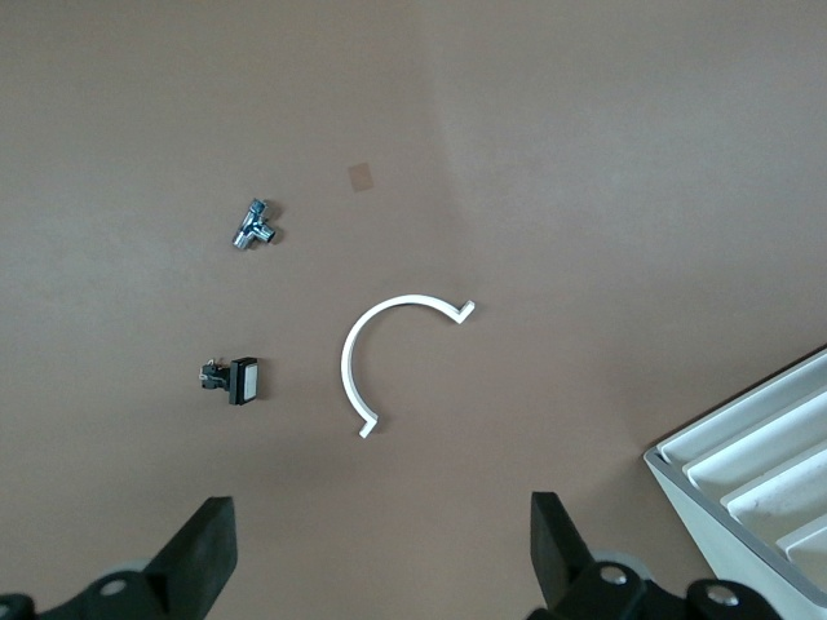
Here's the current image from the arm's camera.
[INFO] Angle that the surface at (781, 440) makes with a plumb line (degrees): 82°
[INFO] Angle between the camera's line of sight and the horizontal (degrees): 85°
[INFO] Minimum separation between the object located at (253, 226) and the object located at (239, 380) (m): 0.12 m
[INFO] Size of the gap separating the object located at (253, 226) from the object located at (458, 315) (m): 0.13 m
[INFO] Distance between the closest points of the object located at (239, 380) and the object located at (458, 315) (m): 0.10 m
